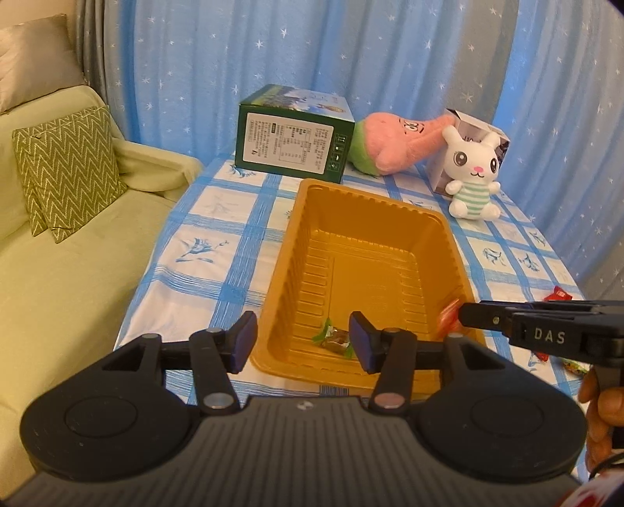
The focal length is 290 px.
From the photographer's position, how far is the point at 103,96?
2.997 feet

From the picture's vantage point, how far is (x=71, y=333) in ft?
1.748

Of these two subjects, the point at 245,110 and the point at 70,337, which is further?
the point at 70,337

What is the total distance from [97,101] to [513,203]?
1.518 m

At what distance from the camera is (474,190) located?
495 mm

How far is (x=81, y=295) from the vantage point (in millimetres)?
615

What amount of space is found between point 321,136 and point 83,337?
0.723 metres

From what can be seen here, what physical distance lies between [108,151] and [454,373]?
1152 millimetres

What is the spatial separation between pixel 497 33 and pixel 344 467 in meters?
0.866

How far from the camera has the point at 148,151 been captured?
92.6cm

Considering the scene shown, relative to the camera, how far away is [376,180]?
591mm

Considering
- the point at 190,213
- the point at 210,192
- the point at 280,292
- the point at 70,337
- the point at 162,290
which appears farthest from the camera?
the point at 70,337

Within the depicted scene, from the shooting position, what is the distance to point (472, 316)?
0.631 ft

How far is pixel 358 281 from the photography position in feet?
1.168

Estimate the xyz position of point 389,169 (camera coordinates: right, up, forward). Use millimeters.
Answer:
(159, 145, 522)

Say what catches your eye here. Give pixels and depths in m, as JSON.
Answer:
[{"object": "zigzag cushion", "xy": [66, 174], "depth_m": 0.695}, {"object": "starry blue curtain", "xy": [312, 51], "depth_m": 0.701}, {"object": "small carton", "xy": [474, 135], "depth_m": 0.505}, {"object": "sofa", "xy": [59, 281], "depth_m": 0.619}, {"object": "white bunny", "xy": [473, 178], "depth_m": 0.486}, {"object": "pink plush", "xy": [394, 146], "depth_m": 0.529}]

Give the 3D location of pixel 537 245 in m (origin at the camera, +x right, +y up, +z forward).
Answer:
(0.550, 0.004, 0.526)

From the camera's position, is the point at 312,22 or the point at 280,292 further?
the point at 312,22
